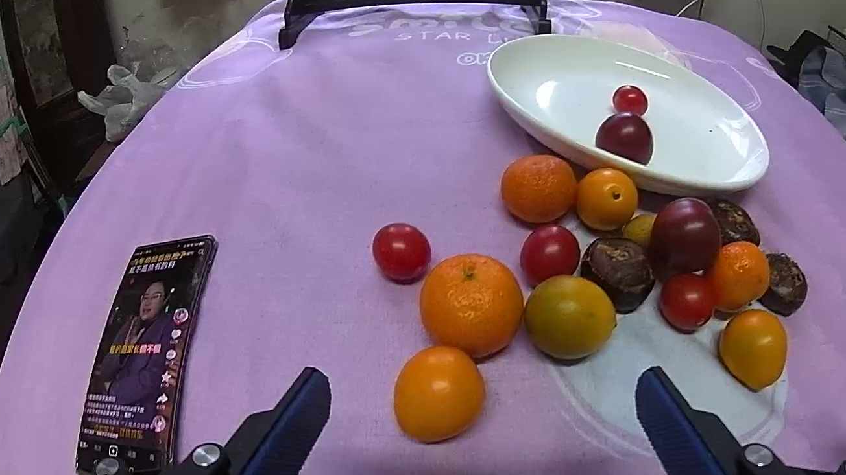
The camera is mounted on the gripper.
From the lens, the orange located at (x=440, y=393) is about 14.1 centimetres away.
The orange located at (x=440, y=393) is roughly 3.7 centimetres across.
